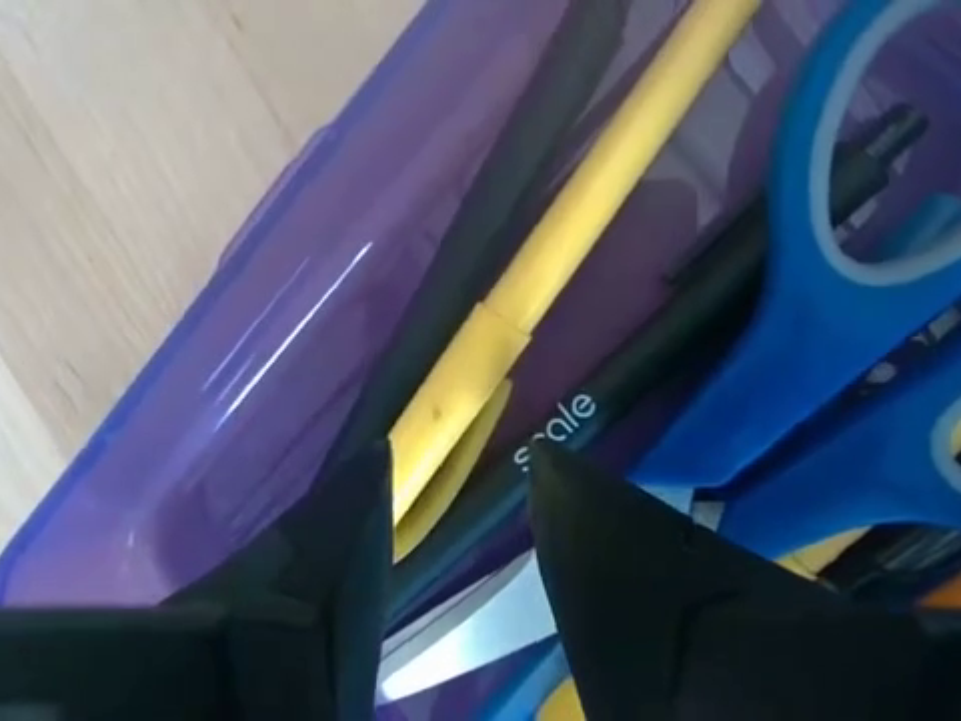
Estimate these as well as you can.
- Is 1 cm more than the distance from the fingertips to the black pen seen at <647, 371>?
[a] Yes
[b] No
- [b] No
- Where is the yellow pencil seen at <571, 221> relative to my fingertips, in my own frame?
[a] 1.6 cm to the right; 3.9 cm up; 1.5 cm forward
[b] 1.6 cm to the right; 3.9 cm down; 1.5 cm forward
- [a] 1.6 cm to the right; 3.9 cm up; 1.5 cm forward
